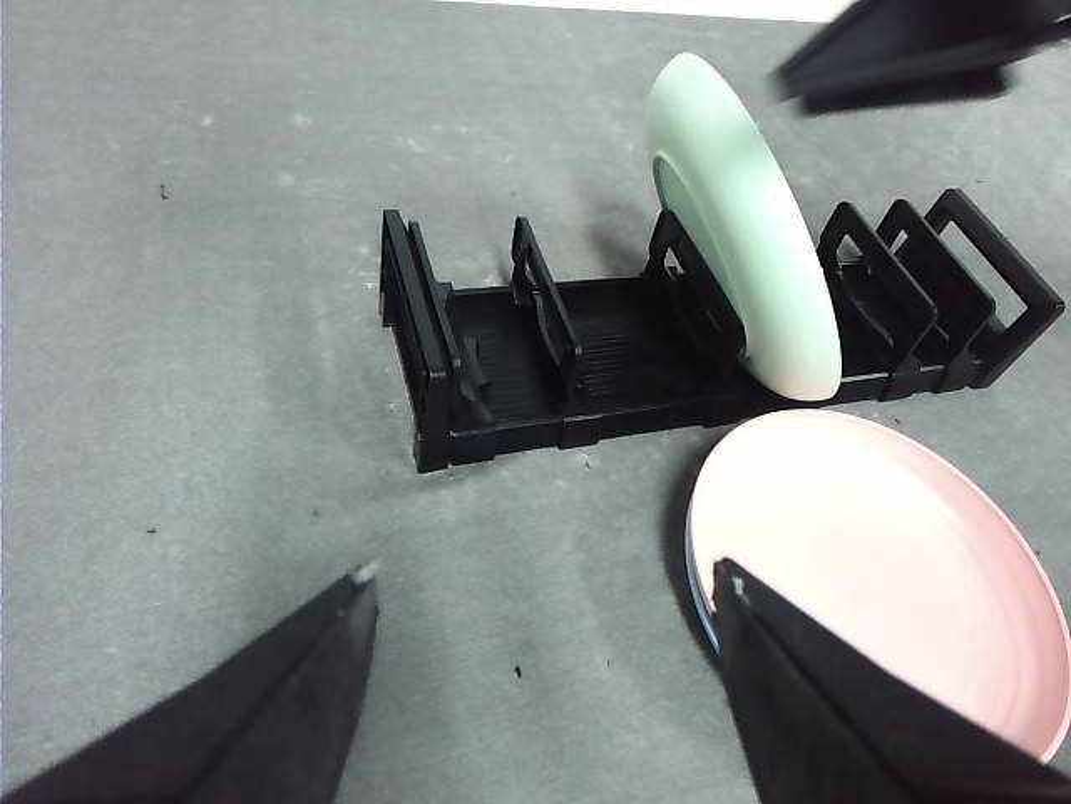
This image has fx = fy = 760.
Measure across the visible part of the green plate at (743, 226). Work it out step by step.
Physical size ~ 18.7 cm
Edge pixels: (661, 71), (829, 397)
Apparent size = sqrt((829 - 661)**2 + (397 - 71)**2) = 367 px
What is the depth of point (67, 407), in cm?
38.2
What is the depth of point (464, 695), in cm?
33.3
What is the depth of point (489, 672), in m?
0.340
